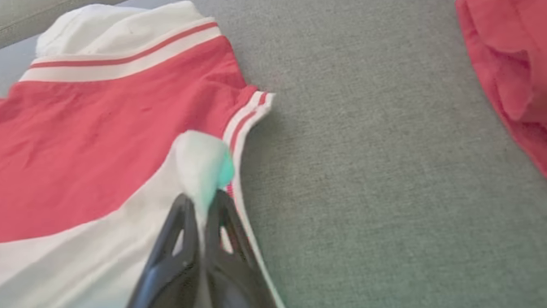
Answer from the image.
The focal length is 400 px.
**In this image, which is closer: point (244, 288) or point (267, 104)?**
Point (244, 288).

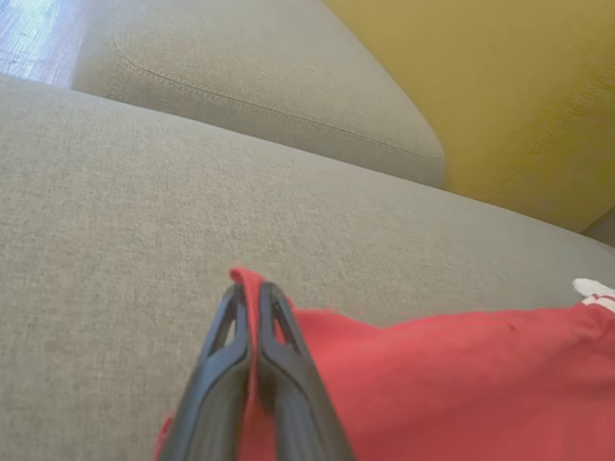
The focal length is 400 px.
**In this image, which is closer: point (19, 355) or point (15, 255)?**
Point (19, 355).

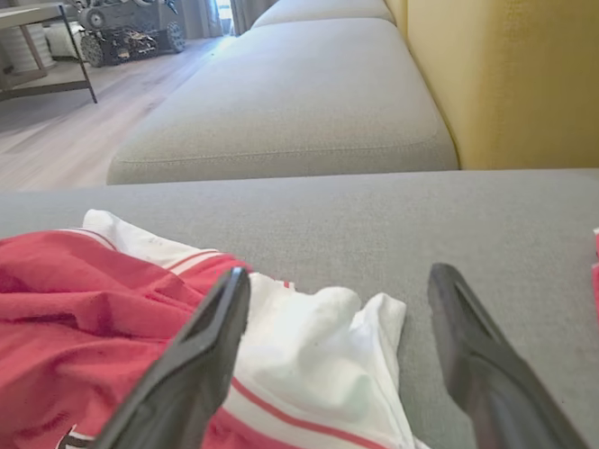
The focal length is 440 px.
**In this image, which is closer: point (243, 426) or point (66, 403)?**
Point (243, 426).

